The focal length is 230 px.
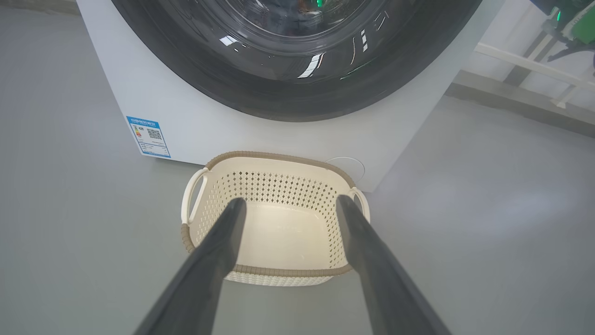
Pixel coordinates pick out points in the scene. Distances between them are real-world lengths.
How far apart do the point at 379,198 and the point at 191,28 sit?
1.764 ft

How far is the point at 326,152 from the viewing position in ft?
1.569

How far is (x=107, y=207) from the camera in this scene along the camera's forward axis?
1.476 feet

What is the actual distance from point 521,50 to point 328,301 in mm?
1509

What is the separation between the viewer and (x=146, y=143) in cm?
48.8

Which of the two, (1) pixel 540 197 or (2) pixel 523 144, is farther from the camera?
(2) pixel 523 144

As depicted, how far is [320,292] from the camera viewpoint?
41.4 cm

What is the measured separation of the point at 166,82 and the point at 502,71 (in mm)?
1657

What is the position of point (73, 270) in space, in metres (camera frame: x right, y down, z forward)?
(-0.385, 0.182, 0.365)

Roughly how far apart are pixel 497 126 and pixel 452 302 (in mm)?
966

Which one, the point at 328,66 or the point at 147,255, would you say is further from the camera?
the point at 147,255

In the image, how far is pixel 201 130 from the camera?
0.450m

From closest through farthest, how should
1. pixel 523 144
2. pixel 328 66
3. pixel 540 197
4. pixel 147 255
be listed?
pixel 328 66, pixel 147 255, pixel 540 197, pixel 523 144

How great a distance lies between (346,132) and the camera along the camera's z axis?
0.436 meters

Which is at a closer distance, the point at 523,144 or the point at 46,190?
the point at 46,190

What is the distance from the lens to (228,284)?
0.398m

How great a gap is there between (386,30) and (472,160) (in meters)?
0.741

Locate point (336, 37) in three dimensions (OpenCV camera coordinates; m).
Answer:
(0.054, -0.176, 0.314)

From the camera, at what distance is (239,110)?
1.214 ft

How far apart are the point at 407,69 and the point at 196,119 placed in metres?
0.366

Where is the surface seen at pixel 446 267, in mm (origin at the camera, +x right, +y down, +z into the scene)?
(327, 228, 489)

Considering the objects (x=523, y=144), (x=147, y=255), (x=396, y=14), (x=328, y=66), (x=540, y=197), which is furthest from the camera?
(x=523, y=144)

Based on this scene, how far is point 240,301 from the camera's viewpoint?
385 mm
